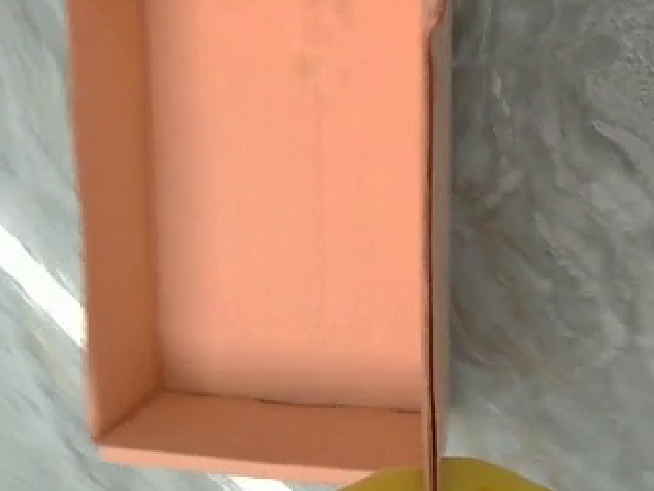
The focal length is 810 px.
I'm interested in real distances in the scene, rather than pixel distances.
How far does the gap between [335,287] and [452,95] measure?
0.243ft

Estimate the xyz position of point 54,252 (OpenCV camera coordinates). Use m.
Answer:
(-0.094, 0.002, 0.293)

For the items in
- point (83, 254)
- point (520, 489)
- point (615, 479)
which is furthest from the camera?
point (615, 479)

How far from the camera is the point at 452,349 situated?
27.0cm

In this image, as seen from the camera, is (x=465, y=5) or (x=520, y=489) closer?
(x=520, y=489)

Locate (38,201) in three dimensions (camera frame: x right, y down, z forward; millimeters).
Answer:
(-99, -16, 292)

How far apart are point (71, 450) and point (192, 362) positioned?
0.058 meters

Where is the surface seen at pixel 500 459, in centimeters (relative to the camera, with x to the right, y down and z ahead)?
(5.9, 7.2, 27.1)

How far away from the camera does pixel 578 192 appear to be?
0.846 feet

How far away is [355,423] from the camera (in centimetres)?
25.7

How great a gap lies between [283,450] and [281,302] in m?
0.049

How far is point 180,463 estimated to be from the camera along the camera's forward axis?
0.807 ft

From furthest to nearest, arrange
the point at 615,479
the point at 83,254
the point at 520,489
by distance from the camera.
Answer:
the point at 615,479 > the point at 83,254 > the point at 520,489

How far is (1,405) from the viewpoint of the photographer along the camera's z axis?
30.2 cm

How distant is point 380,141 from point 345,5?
0.043 m

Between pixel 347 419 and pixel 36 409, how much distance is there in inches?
4.53

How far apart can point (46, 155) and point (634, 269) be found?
20.4cm

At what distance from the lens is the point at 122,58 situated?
0.824ft

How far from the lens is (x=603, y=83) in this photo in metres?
0.253

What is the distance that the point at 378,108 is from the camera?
0.249 meters

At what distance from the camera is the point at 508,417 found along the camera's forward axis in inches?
10.58

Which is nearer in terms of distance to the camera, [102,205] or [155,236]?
[102,205]
